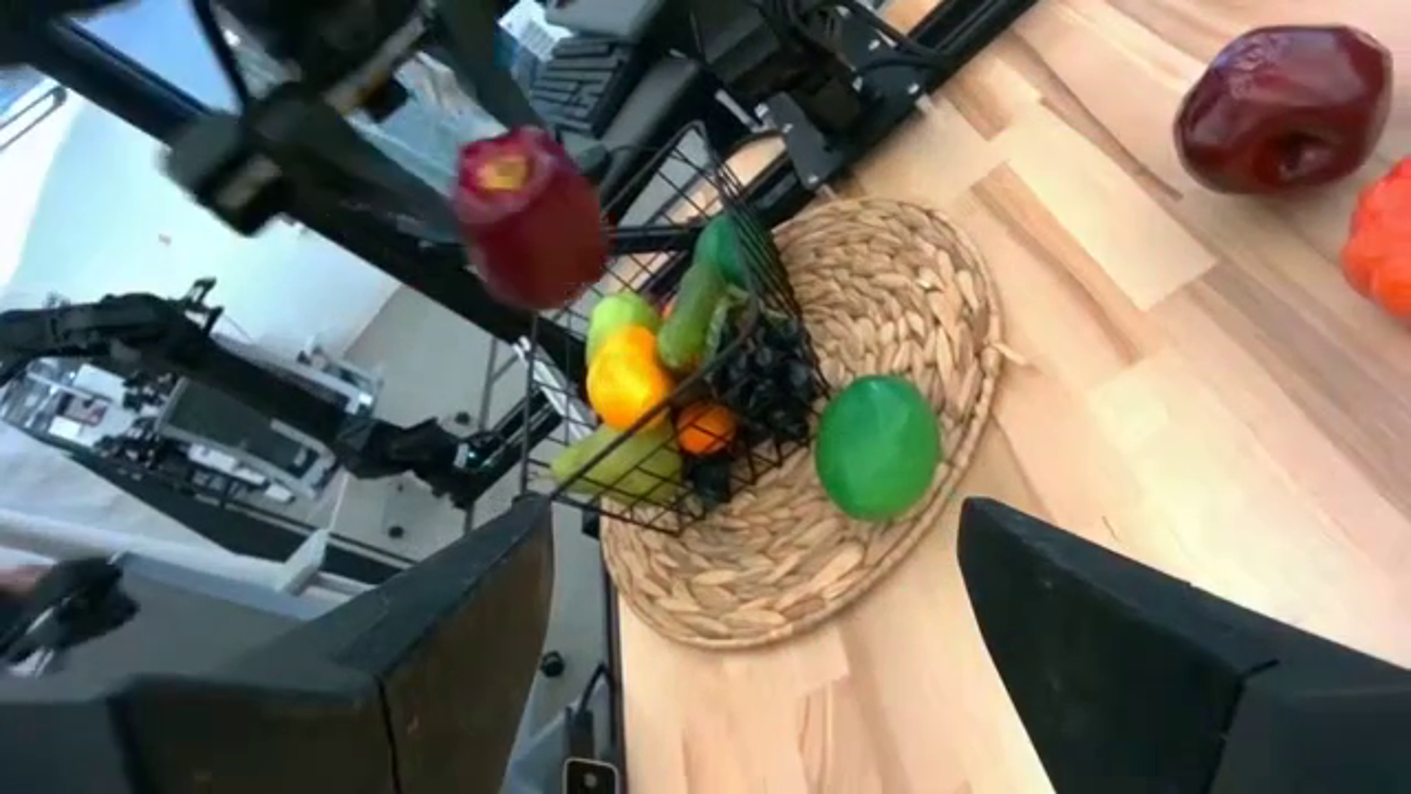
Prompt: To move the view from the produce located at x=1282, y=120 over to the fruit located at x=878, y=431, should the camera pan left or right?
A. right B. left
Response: B.

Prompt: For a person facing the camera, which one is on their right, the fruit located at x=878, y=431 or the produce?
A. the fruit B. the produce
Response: A.

